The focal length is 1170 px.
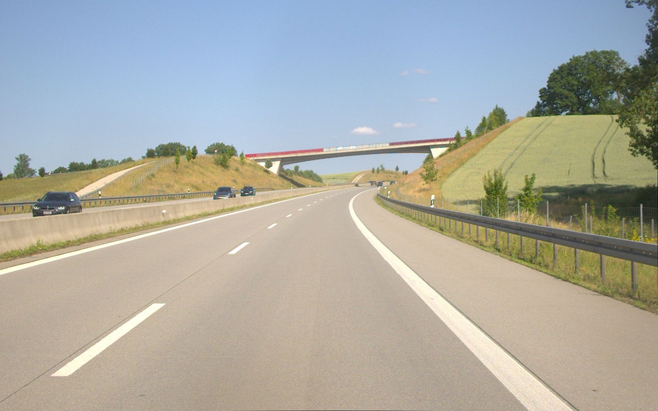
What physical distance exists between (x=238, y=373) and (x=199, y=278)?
10417mm

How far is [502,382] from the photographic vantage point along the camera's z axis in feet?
30.8

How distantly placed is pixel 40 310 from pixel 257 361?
5.14 metres

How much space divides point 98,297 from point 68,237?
14447mm

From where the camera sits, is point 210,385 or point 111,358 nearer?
point 210,385

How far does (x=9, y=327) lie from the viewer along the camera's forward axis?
1275 centimetres

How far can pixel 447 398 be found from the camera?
8.62 metres

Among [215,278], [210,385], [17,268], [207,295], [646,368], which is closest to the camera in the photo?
[210,385]

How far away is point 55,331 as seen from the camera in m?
12.4

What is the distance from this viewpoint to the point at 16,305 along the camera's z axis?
15.2 meters

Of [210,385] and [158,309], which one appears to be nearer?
[210,385]

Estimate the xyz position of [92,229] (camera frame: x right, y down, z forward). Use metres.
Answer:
(-6.69, 0.80, 33.43)

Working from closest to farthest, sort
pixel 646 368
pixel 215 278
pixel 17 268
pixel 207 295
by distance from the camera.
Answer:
pixel 646 368, pixel 207 295, pixel 215 278, pixel 17 268

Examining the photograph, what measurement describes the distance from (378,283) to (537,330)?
6.44 m

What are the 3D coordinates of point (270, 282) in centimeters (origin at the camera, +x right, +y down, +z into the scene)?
(-92, 131, 1903)

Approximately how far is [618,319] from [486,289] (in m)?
4.21

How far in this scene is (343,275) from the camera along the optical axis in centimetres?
2046

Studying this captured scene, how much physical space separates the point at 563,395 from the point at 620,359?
80.3 inches

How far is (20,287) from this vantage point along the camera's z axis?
702 inches

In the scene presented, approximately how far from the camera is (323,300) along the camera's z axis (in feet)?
53.0

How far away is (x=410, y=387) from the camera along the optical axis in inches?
356

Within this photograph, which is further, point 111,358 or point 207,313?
point 207,313

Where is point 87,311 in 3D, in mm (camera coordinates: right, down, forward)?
(-2946, 1342, 14440)
